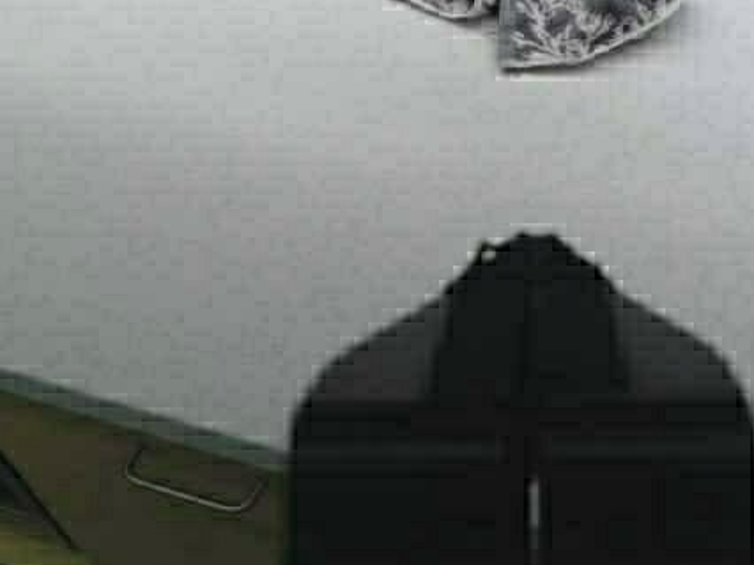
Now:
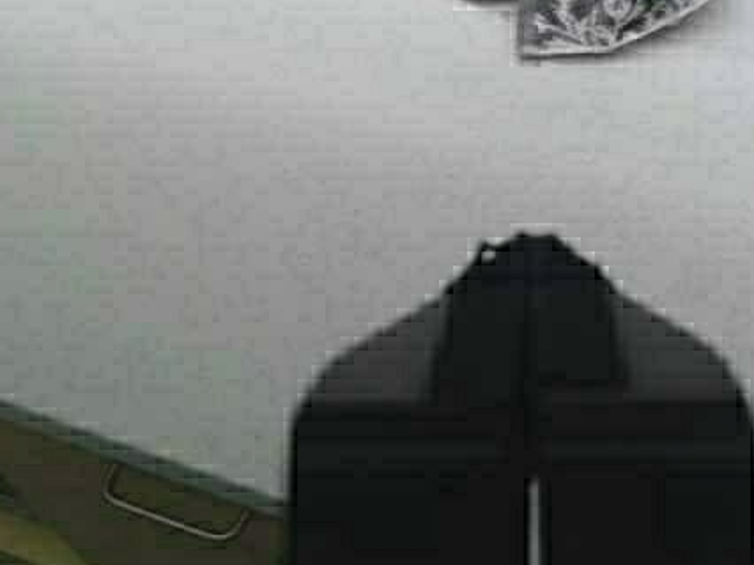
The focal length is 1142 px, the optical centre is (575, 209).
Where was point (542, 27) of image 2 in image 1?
[520, 43]
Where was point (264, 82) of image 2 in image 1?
[267, 98]
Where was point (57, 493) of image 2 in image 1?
[74, 487]
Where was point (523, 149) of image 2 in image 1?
[505, 149]
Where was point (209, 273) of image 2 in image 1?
[221, 264]
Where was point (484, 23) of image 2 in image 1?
[467, 41]
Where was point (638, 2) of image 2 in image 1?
[607, 18]
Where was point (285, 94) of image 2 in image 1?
[286, 108]
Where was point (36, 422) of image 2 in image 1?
[63, 401]
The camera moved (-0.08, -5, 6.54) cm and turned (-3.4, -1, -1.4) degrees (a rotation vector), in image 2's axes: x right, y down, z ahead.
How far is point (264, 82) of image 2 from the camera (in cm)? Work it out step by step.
Match in image 1: (267, 98)
Lens distortion: small
Without the rotation = (267, 98) rotated by (3.4, 1, 1.4) degrees = (290, 22)
Parallax in y = 22 − 82 = -60 px
Pixels from centre = 22 − 209 = -187 px
Depth = (focal length × move down − pixels from centre × move ahead) / parallax = (1142 × (-5) − (-187) × 6.54) / (-60) = (-5710 − (-1222.98)) / (-60) = -4487.02 / (-60) = 74.8 cm
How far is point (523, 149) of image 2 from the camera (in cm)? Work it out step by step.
Match in image 1: (505, 149)
Lens distortion: small
Without the rotation = (505, 149) rotated by (3.4, 1, 1.4) degrees = (527, 79)
Parallax in y = 79 − 149 = -70 px
Pixels from centre = 79 − 209 = -130 px
Depth = (focal length × move down − pixels from centre × move ahead) / parallax = (1142 × (-5) − (-130) × 6.54) / (-70) = (-5710 − (-850.2)) / (-70) = -4859.8 / (-70) = 69.4 cm
